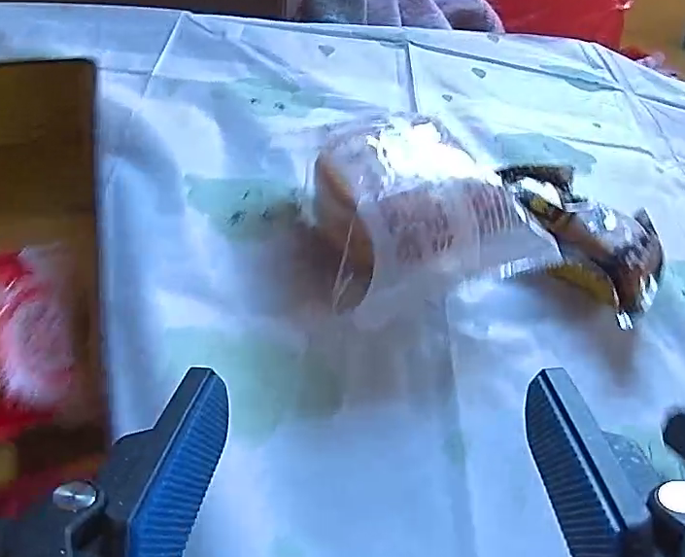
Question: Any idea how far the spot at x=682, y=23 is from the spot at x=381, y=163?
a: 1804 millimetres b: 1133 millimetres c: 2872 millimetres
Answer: b

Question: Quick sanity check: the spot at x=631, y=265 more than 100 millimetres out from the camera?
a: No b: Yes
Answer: b

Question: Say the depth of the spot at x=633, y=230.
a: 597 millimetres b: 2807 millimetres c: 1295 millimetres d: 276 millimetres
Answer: d

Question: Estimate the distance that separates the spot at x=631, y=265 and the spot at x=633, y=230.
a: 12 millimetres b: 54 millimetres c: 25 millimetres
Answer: c

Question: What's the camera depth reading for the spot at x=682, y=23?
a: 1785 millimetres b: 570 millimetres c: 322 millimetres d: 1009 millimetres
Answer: d

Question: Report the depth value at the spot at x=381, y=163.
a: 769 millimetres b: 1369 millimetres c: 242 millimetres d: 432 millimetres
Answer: c

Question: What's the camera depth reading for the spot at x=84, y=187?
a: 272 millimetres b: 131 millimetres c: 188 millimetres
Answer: a

